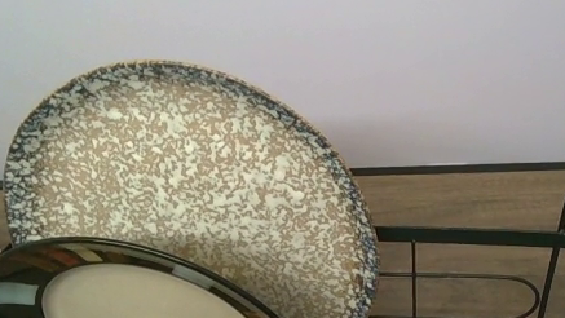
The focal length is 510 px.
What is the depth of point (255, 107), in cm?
30.5
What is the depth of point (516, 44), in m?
0.537
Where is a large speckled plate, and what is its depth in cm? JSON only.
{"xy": [175, 158], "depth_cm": 33.7}
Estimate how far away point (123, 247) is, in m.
0.278
